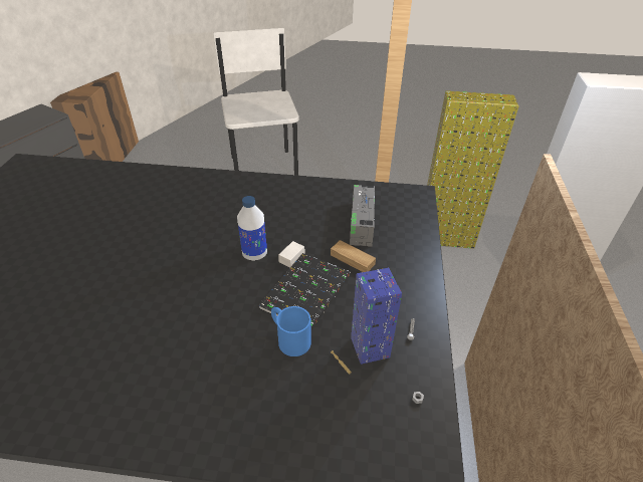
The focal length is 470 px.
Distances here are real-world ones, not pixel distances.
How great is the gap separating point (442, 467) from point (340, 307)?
39.7 cm

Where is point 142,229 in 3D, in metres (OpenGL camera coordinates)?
(-0.494, 0.032, -1.283)

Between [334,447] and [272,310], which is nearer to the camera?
[334,447]

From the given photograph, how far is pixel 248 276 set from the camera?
115.4cm

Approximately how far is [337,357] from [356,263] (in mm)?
274

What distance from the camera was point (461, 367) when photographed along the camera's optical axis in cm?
204.5

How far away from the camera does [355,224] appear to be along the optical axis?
120.2 cm

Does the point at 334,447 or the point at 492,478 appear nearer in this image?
the point at 334,447

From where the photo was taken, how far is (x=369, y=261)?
3.822 feet

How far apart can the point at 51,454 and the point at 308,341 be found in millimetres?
505

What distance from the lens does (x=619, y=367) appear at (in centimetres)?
87.4

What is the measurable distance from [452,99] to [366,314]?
1.516 metres

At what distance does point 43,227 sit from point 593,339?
54.84 inches

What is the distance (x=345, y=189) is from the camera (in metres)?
1.433

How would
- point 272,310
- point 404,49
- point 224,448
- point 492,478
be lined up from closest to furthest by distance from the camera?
1. point 224,448
2. point 272,310
3. point 492,478
4. point 404,49

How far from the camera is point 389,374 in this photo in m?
0.953

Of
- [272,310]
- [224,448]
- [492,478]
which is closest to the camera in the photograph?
[224,448]

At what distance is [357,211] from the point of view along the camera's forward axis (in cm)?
124.3

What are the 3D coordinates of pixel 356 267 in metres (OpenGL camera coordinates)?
(0.087, -0.067, -1.176)

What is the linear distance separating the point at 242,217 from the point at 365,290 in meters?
0.407

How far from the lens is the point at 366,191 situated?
131.1 centimetres

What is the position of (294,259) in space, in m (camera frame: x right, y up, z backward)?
(-0.067, -0.047, -1.178)
